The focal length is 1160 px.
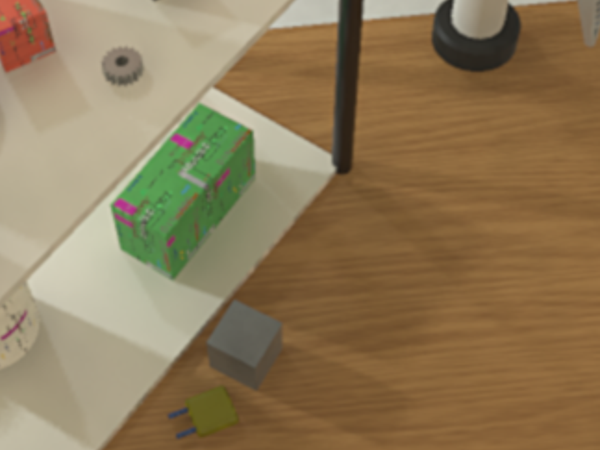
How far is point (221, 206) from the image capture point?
1068mm

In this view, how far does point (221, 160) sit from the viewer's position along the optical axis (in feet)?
3.379

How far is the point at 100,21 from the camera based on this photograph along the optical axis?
2.693 feet

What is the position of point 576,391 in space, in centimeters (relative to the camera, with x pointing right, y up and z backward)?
(22.9, -13.8, -101.1)

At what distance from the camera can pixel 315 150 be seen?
1131 mm

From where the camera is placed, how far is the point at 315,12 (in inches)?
88.41

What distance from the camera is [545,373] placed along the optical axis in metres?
1.019

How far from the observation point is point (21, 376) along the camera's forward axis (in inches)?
39.41

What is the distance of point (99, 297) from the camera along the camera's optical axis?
104.3 centimetres
